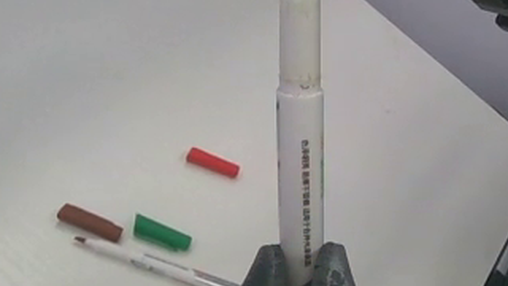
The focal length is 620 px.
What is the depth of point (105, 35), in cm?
52.1
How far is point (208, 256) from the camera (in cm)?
44.0
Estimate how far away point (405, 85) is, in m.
0.677
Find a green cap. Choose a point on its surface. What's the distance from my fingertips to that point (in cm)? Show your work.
Where the fingertips would meet: pixel (305, 259), depth ≈ 14.8 cm
Green cap: pixel (150, 229), depth ≈ 42.2 cm
Forward = object depth − fingertip depth = 42.2 − 14.8 = 27.4 cm
Right of the fingertips ≈ -12.2 cm
Down from the fingertips ≈ 2.6 cm
Total distance = √(forward² + right² + down²) = √(27.4² + (-12.2)² + 2.6²) = 30.1 cm
